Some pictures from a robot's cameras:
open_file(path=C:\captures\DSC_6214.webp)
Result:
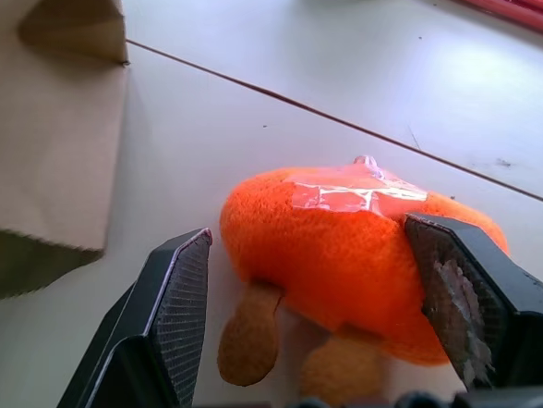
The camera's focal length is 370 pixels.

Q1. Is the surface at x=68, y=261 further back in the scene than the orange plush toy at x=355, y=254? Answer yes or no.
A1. Yes.

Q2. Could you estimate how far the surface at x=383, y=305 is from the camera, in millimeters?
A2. 94 millimetres.

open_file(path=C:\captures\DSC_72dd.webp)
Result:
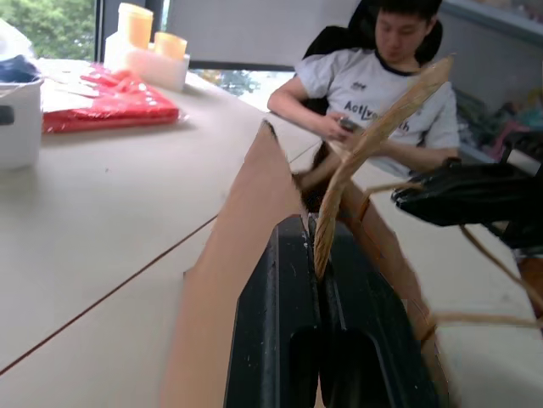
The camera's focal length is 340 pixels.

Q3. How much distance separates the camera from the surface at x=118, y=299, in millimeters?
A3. 239 millimetres.

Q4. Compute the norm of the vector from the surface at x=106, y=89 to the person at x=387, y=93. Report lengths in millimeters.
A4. 794 millimetres.

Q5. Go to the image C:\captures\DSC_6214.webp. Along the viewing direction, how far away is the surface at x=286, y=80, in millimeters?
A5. 214 millimetres.

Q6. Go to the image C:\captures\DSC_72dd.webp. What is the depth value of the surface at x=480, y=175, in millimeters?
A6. 181 millimetres.

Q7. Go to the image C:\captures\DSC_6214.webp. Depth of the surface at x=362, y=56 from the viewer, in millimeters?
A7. 243 millimetres.

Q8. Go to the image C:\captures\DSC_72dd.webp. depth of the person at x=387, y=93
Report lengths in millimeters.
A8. 995 millimetres.

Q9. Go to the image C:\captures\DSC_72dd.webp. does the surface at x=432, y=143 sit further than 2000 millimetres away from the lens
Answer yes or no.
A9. No.

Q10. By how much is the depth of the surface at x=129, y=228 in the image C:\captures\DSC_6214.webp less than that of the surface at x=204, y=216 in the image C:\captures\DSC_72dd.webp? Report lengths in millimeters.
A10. 230 millimetres.

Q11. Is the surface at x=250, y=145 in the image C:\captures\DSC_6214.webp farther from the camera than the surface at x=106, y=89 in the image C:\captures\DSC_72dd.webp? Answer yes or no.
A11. No.

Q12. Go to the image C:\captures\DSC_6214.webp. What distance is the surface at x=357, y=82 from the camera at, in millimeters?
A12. 223 millimetres.

